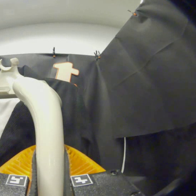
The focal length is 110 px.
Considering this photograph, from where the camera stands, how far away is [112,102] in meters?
0.825

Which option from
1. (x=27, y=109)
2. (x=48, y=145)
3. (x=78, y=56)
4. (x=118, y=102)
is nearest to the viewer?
(x=48, y=145)

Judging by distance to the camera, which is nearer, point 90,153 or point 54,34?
point 90,153

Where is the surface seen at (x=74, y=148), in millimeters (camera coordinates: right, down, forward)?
(-36, 108, 195)

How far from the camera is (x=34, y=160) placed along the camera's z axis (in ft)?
0.267

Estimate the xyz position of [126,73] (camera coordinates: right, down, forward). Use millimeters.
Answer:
(190, -166, 695)

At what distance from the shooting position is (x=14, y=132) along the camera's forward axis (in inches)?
5.88

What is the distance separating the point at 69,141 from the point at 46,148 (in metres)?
0.114

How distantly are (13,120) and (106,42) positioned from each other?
4.660 feet

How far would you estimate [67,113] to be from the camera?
22.7 centimetres

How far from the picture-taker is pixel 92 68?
1006 mm

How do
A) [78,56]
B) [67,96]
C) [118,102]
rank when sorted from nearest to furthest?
[67,96], [118,102], [78,56]

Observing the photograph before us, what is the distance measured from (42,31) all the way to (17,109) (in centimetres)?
137.8

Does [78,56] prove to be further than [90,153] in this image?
Yes

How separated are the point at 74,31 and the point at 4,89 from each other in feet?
4.452

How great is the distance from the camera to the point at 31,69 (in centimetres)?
25.9

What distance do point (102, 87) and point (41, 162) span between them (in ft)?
2.845

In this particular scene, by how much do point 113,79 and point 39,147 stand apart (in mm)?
773

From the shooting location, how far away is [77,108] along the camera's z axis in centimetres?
24.4

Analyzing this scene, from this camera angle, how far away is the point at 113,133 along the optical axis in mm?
762

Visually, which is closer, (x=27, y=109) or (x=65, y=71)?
(x=27, y=109)

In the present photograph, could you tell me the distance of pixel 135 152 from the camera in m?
0.663

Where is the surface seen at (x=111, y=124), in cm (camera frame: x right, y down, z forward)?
(10.6, 21.1, 79.0)
